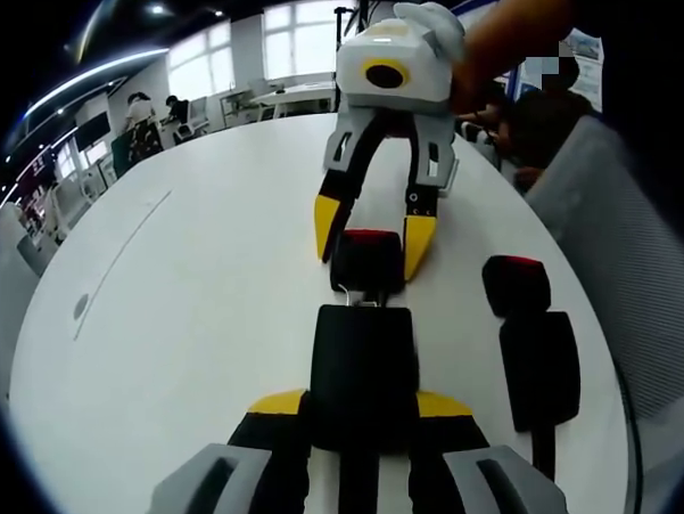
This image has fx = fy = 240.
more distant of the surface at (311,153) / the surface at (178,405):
surface at (311,153)
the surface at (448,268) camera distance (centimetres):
18
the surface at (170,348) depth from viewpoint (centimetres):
14
